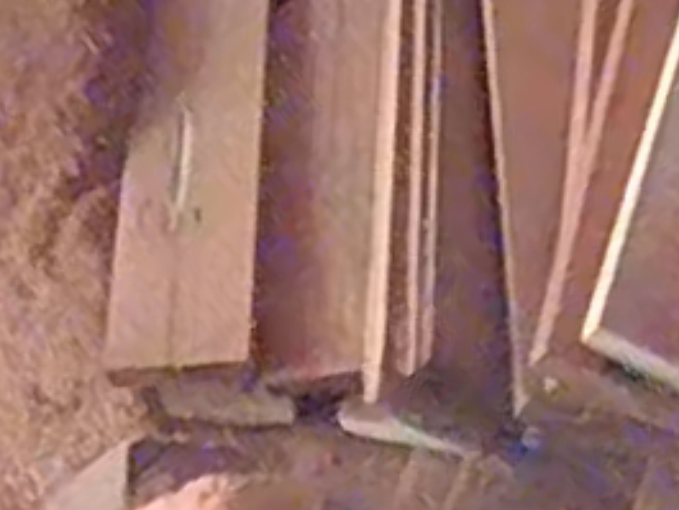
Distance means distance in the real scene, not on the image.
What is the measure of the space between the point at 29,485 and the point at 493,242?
16.71 inches

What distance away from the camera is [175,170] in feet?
4.212

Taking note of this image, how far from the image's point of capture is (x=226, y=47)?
1348mm

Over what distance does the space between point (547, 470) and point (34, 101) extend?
0.538 metres

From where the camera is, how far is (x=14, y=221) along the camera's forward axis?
50.82 inches

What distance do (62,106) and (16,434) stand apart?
0.922 feet

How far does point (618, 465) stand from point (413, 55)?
384mm

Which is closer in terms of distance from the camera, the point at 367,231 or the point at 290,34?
the point at 367,231

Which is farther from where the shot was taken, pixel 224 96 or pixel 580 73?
pixel 224 96

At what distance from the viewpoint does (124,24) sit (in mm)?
1354

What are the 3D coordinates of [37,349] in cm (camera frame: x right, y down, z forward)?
(-24.6, 7.8, 124.6)

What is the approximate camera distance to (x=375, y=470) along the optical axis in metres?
1.178

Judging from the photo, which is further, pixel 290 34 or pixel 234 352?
pixel 290 34

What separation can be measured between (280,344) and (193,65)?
295 millimetres

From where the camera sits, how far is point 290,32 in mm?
1344

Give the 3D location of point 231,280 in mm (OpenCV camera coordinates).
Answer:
(-85, 21, 1215)

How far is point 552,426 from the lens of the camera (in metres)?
1.097

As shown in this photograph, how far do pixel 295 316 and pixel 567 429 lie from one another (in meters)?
0.233

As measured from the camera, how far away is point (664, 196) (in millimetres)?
1069

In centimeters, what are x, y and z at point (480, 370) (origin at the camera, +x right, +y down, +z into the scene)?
(10.3, 8.4, 110.4)

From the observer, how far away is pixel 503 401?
1100 mm
